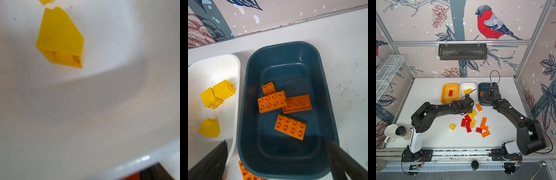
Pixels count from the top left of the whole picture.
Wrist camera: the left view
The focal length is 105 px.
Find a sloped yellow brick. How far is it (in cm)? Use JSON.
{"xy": [60, 37], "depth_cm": 7.4}
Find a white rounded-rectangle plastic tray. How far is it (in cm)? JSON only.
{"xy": [112, 108], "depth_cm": 10.3}
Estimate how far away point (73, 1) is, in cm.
10.8
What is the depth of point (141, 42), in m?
0.112
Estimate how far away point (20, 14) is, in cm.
10.0
